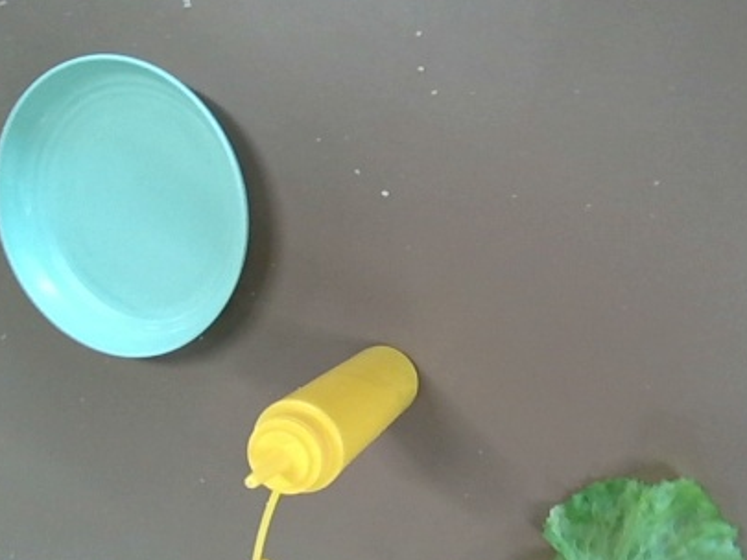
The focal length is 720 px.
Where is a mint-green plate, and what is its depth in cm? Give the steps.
Pixel: (120, 186)
Opposite edges: (121, 56), (121, 356)
Apparent size = 356 − 56 = 300 px
Physical size ≈ 19.8 cm
Distance from the camera = focal length × physical size / apparent size = 720 × 19.8 / 300 = 47.5 cm
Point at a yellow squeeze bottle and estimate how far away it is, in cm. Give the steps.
Pixel: (318, 430)
Opposite edges: (261, 414), (335, 476)
Apparent size = √((335 − 261)² + (476 − 414)²) = 97 px
Physical size ≈ 4.6 cm
Distance from the camera = focal length × physical size / apparent size = 720 × 4.6 / 97 = 34.1 cm
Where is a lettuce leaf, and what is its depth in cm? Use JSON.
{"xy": [657, 542], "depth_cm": 43.4}
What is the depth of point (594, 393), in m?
0.44
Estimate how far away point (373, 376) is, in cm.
41.2
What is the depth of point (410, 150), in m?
0.44
